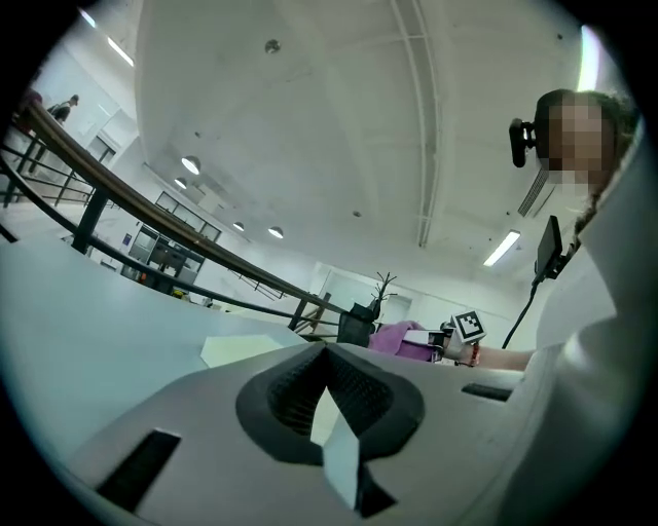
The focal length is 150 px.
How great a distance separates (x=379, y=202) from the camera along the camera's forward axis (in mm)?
3631

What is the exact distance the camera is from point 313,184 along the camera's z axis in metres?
3.861

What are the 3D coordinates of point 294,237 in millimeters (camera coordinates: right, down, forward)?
(-1365, -1055, 5968)

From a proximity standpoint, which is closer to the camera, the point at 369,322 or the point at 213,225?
the point at 369,322

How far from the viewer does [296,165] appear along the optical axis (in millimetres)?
3402

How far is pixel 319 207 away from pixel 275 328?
4.318 metres

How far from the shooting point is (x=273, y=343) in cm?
48.8

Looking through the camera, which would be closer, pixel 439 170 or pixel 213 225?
pixel 439 170

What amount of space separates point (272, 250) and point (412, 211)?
5407 mm

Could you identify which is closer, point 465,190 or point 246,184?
point 465,190

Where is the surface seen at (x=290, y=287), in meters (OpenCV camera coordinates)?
(-0.298, 0.175, 1.165)

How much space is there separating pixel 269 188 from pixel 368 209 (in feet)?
10.195

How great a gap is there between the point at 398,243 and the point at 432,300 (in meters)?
2.053

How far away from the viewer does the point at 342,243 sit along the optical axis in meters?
5.295

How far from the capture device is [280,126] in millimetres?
2479

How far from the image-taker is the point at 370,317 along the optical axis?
1.950m

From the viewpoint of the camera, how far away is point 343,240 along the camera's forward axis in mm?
5296

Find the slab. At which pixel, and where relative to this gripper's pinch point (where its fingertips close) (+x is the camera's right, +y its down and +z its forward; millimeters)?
(242,347), offset (-261, 190, 274)
